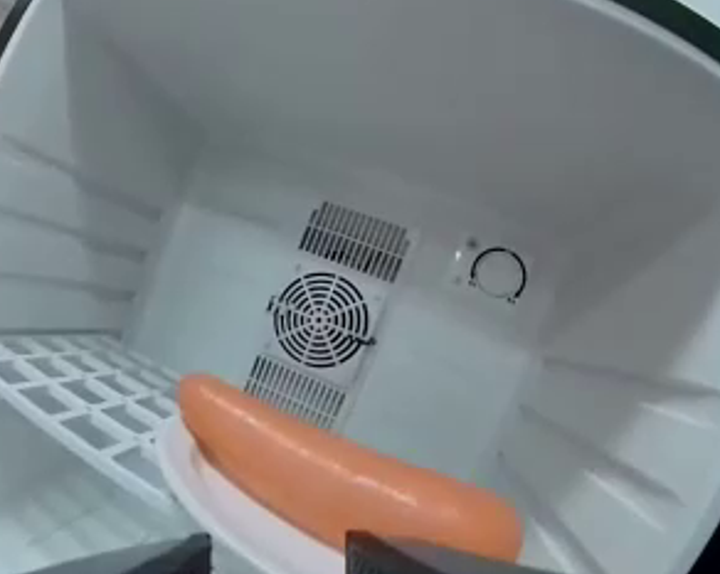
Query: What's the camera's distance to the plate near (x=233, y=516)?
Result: Roughly 121 mm.
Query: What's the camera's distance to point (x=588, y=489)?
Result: Roughly 159 mm.
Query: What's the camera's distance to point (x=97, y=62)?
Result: Roughly 188 mm.
